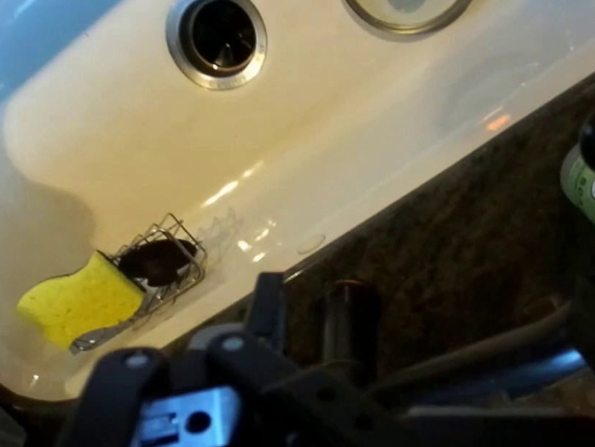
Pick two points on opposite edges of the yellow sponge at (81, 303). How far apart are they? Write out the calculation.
Real size ≈ 6.5 cm
Edges: (66, 275), (95, 329)
Size in the image = √((95 - 66)² + (329 - 275)²) = 61 px
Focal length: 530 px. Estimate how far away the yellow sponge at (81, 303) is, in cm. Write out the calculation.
Distance from the camera = focal length · real size / size in the image = 530 · 6.5 / 61 = 56.5 cm
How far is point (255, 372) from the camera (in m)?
0.106
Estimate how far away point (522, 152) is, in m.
0.421
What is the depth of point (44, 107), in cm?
63.5
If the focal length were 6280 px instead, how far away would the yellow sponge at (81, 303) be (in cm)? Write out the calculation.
Distance from the camera = focal length · real size / size in the image = 6280 · 6.5 / 61 = 669.2 cm
